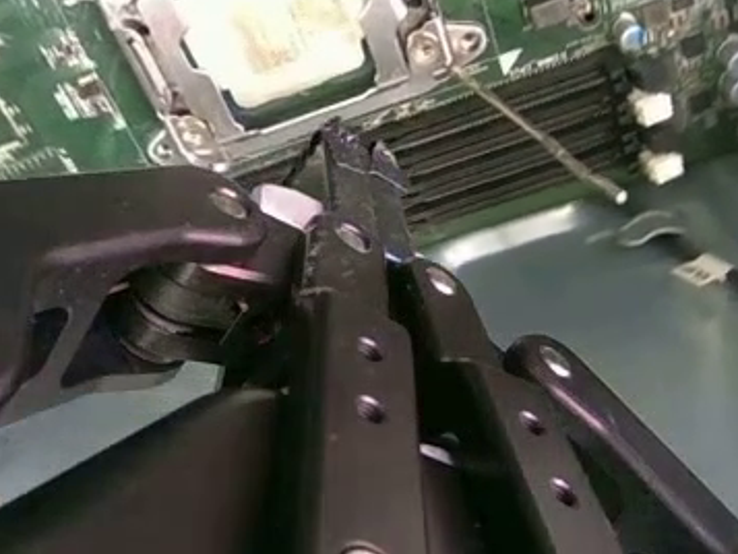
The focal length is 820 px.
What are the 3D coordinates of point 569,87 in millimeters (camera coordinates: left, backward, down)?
(-56, -235, -54)

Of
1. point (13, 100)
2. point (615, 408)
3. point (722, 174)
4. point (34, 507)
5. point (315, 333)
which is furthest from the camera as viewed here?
point (722, 174)

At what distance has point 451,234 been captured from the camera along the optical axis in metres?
0.265

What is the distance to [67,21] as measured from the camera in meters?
0.212

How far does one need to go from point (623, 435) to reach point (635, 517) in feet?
0.035

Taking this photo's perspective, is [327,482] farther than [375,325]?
No

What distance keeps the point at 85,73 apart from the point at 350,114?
0.076 m

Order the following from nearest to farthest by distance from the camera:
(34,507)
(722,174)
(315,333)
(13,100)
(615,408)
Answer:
1. (34,507)
2. (315,333)
3. (615,408)
4. (13,100)
5. (722,174)

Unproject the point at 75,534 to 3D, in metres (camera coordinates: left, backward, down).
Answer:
(0.022, -0.061, 0.019)

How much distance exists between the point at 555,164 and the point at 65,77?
146 millimetres

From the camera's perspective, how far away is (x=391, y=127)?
238 mm

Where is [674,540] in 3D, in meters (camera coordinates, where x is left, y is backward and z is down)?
(-0.035, -0.101, 0.031)

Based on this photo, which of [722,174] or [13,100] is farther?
[722,174]

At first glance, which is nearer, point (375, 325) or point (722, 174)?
point (375, 325)

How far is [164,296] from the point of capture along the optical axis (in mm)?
104

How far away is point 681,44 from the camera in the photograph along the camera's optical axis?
0.231m

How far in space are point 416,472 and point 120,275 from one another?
41 mm

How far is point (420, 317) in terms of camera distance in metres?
0.116

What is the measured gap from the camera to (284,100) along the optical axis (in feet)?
0.748

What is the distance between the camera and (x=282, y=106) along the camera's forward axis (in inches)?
9.04

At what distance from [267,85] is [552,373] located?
133 mm

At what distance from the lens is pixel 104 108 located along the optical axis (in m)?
0.229

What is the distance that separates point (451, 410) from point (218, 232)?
0.036 m
